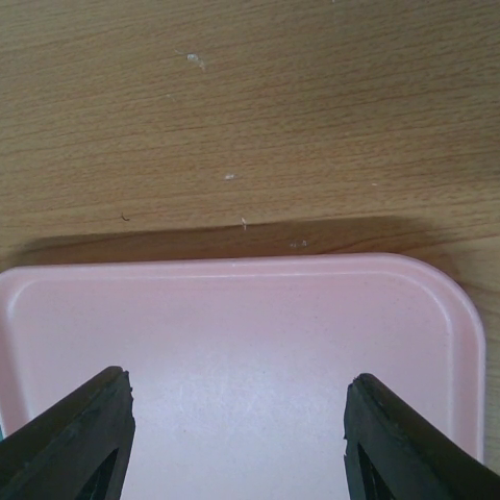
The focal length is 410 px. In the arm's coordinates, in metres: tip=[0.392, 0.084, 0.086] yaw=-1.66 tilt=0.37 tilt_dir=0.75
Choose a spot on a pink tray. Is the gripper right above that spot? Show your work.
Pink tray: at (243, 353)
Spot straight below the gripper: (293, 297)
Offset right in the picture ≈ -0.021 m
Offset up in the picture ≈ -0.028 m
Picture right, in the arm's axes = (cos(yaw), sin(yaw)) = (cos(-1.66), sin(-1.66)) = (-0.089, -0.996)
Picture up, in the arm's axes = (-sin(yaw), cos(yaw)) = (0.996, -0.089)
Move = offset right × picture right + offset up × picture up = -0.021 × (-0.089, -0.996) + (-0.028) × (0.996, -0.089) = (-0.026, 0.023) m
New position = tip + move = (0.392, 0.084) + (-0.026, 0.023) = (0.366, 0.107) m
Distance to move = √((-0.026)² + 0.023²) = 0.035 m
Lined up (within 0.02 m)? 0.035 ≥ 0.02, so no
